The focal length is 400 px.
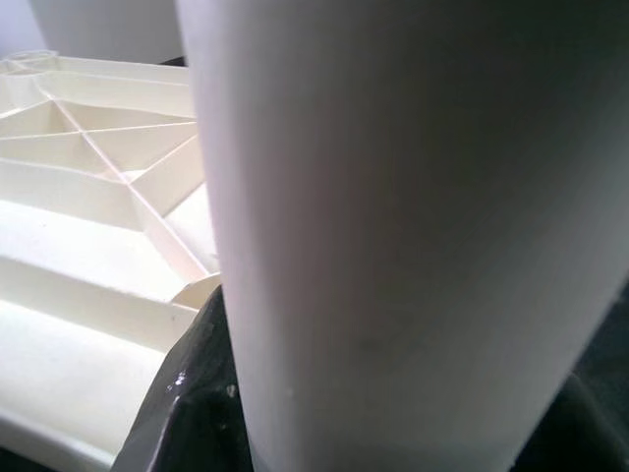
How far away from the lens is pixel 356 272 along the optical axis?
0.050 m

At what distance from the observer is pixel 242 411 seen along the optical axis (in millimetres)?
60

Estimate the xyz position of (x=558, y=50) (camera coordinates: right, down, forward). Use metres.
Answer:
(0.023, -0.018, 0.039)

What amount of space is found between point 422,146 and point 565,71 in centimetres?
1.5

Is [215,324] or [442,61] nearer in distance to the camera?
[442,61]

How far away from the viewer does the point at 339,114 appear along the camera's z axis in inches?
1.71

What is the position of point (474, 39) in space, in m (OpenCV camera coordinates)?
(0.015, -0.019, 0.038)

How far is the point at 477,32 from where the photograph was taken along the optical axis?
1.48 inches

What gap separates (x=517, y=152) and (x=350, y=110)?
0.019 m

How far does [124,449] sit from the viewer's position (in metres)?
0.057

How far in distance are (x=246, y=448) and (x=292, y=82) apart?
0.054m

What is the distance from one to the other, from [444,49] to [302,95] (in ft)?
0.050

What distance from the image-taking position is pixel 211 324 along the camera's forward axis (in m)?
0.067

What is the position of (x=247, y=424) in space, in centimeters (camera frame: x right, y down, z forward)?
(-1.1, 3.0, 6.1)

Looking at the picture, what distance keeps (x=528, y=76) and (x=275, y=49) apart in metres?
0.026

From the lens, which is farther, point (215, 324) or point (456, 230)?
point (215, 324)

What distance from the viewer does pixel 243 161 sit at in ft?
0.170

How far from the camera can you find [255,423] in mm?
61

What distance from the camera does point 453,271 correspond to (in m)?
0.049
